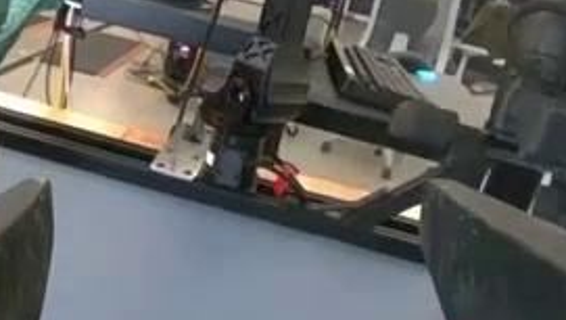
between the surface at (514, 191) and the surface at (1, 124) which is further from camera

the surface at (1, 124)

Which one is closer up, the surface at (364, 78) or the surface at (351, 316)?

the surface at (351, 316)

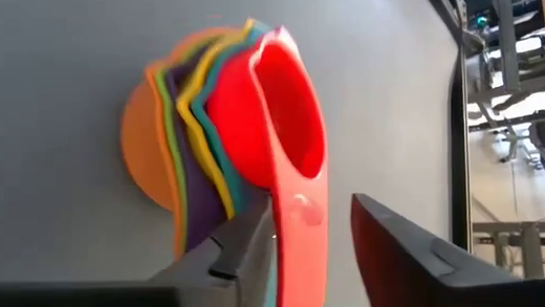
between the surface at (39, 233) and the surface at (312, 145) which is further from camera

the surface at (312, 145)

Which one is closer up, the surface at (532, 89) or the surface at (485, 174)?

the surface at (532, 89)

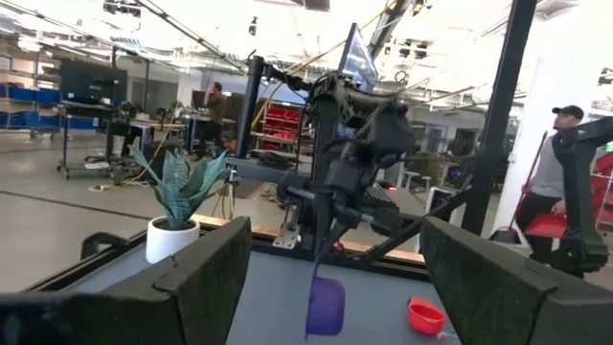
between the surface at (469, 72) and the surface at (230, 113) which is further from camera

the surface at (230, 113)

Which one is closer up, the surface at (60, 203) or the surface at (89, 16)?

the surface at (60, 203)

